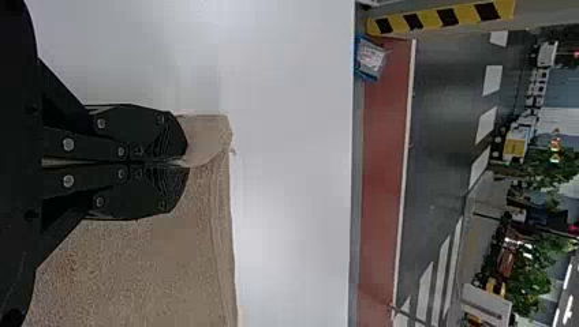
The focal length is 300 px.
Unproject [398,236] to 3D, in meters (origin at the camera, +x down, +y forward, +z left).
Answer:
(0.789, 3.131, -1.151)

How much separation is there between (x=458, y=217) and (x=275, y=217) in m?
6.070

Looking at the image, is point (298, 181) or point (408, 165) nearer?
point (298, 181)

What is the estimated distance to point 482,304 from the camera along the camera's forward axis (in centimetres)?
622.5

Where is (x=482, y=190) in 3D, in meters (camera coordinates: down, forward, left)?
(0.651, 6.845, -4.504)

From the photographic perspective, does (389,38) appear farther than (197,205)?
Yes

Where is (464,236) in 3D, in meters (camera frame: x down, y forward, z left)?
(1.561, 6.159, -3.679)

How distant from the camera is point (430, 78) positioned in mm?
3168

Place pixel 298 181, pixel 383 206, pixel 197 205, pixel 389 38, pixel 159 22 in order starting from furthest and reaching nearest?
pixel 383 206 > pixel 389 38 > pixel 298 181 > pixel 197 205 > pixel 159 22

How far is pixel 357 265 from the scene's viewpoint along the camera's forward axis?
252.9 centimetres

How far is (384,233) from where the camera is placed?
286.0 cm

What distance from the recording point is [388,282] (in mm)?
3162

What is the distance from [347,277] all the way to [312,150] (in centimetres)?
26.9

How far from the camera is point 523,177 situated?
7.270 m

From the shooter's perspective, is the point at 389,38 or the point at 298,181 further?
the point at 389,38

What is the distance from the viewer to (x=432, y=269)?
451.6 cm

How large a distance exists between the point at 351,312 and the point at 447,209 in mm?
2917

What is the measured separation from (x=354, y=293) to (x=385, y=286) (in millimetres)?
702

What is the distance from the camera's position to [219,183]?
10.56 inches

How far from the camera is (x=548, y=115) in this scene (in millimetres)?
9606

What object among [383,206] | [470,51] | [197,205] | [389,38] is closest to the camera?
[197,205]

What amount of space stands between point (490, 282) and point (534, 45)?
741.1cm

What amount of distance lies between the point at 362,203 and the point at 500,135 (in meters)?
7.176
